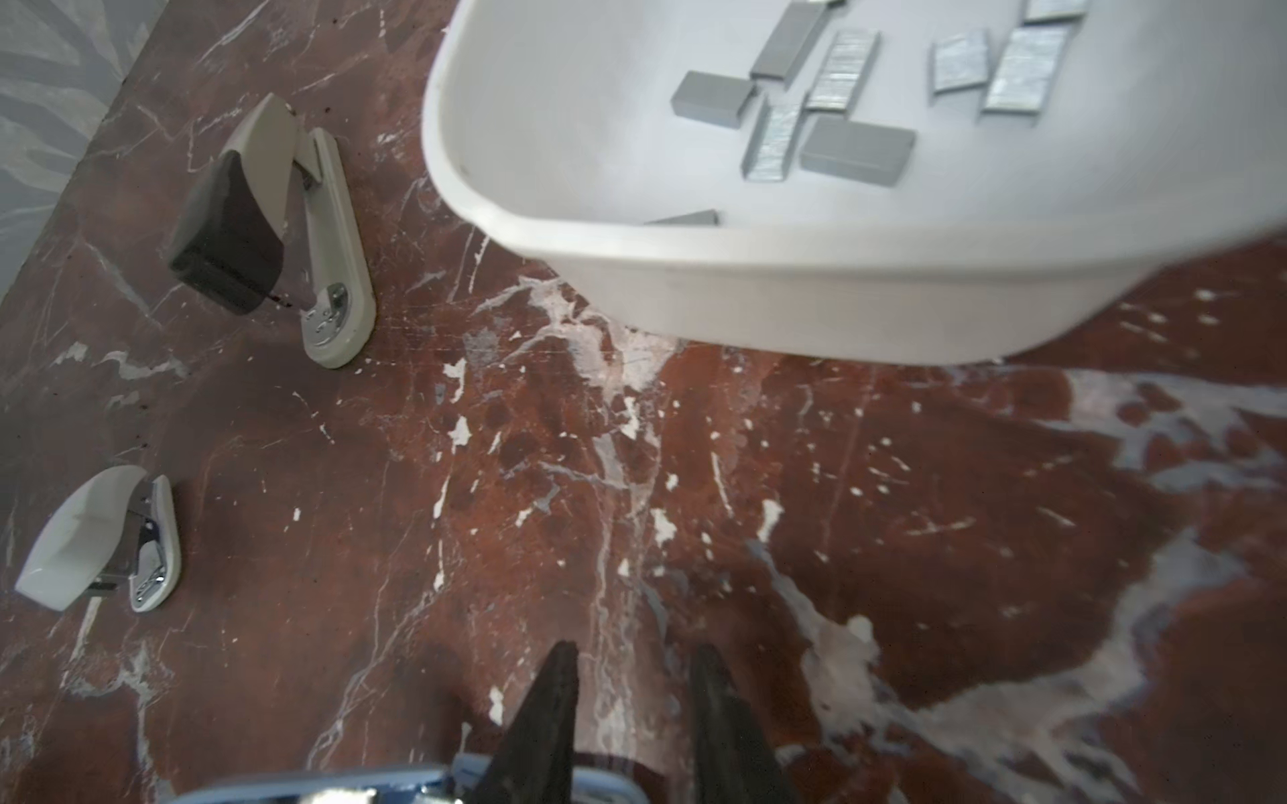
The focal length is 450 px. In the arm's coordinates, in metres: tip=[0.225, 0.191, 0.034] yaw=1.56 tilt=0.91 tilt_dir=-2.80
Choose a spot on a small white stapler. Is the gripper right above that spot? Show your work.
Small white stapler: at (97, 542)
Going straight down, the gripper lands at: (662, 649)
Offset right in the image ≈ -0.228 m
Offset up in the image ≈ 0.033 m
Image right, in the arm's axes = (cos(yaw), sin(yaw)) = (cos(1.56), sin(1.56)) = (0.011, 1.000)
Image up, in the arm's axes = (-sin(yaw), cos(yaw)) = (-1.000, 0.011)
Move = offset right * image right + offset up * image up = -0.228 * (0.011, 1.000) + 0.033 * (-1.000, 0.011) = (-0.036, -0.228) m
Goal = tip + move = (0.225, 0.191) + (-0.036, -0.228) = (0.189, -0.037) m
Length of the move = sqrt((-0.036)^2 + (-0.228)^2) = 0.231 m
Lined up (within 0.02 m)? 0.231 >= 0.02, so no
